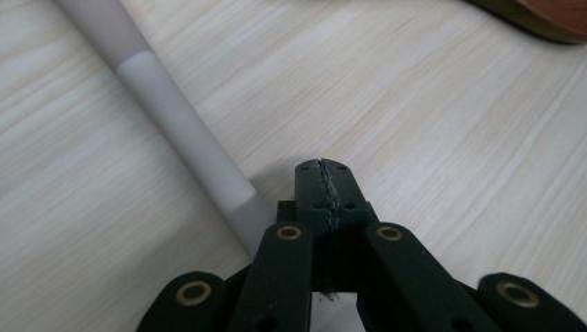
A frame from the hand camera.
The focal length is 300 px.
How much distance separates the camera from the spot at pixel [386, 168]? (in cm) Leave out the unit.
Answer:
12.6
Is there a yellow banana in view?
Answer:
No, there isn't one.
In three-dimensional space, how far apart are the spot at pixel [292, 31] and the spot seen at [173, 118]? (in cm) Leave out the unit.
Answer:
6.4
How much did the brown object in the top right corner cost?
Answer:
The photo can't show its price.
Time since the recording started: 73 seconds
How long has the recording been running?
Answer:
73 seconds
Which one is less deep in the scene, the spot seen at [173, 118] or the spot at pixel [504, 127]?
Answer:
spot seen at [173, 118]
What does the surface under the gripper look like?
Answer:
It is a pale surface with a light wood-grain pattern.
